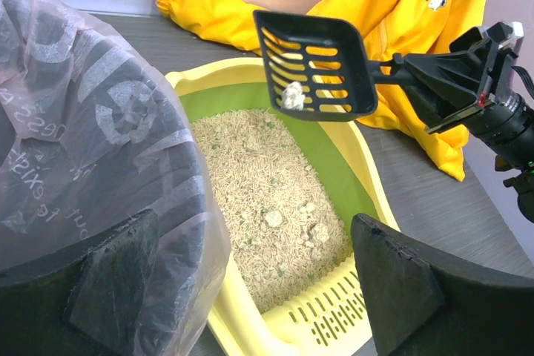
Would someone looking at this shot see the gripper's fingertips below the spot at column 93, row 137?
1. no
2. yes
2. yes
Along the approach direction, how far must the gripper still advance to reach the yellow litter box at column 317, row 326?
1.1 centimeters
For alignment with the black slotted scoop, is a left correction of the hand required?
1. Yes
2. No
2. No
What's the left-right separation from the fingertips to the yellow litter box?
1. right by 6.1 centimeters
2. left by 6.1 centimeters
1. right by 6.1 centimeters
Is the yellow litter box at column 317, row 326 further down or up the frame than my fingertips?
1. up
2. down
2. down
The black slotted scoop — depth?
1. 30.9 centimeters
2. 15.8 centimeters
1. 30.9 centimeters
